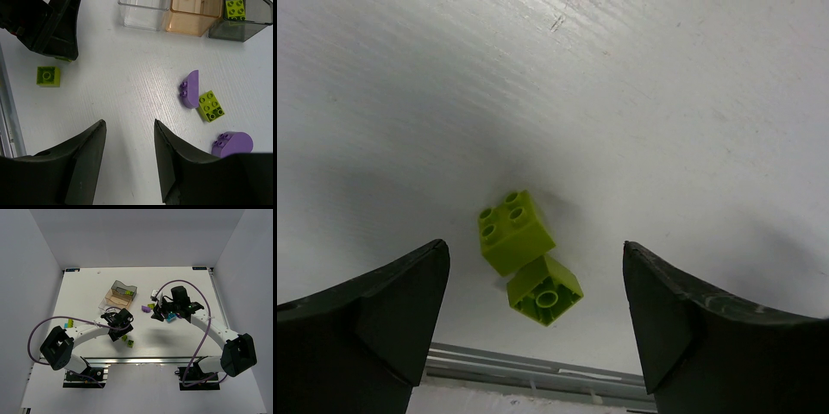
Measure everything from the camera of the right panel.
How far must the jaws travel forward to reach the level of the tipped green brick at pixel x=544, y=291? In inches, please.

0.2 inches.

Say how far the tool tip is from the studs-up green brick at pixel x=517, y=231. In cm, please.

1.4 centimetres.

